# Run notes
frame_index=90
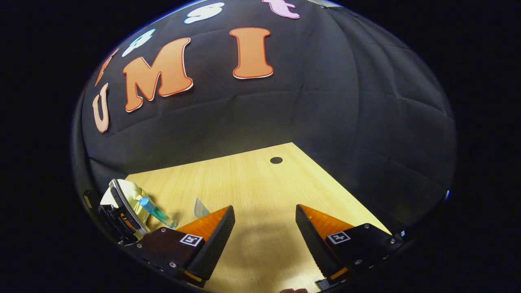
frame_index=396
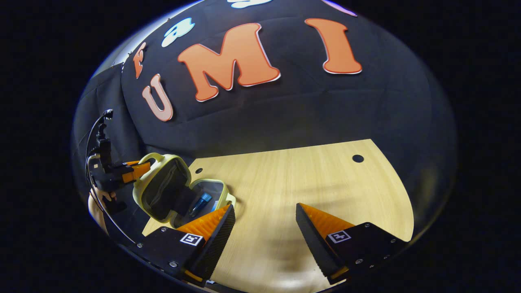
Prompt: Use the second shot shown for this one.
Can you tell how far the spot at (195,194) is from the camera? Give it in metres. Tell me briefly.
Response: The spot at (195,194) sits about 0.522 metres away.

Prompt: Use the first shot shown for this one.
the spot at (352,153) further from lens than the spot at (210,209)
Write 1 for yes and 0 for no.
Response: 1

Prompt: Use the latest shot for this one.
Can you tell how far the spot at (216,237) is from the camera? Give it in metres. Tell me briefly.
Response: 0.079 metres or so.

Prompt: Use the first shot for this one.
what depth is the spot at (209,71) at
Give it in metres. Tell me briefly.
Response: Looks like 0.384 metres.

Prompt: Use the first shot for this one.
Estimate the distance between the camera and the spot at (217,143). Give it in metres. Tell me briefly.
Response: 0.579 metres from the camera.

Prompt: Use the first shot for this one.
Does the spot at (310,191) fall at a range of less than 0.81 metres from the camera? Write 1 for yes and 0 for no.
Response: 1

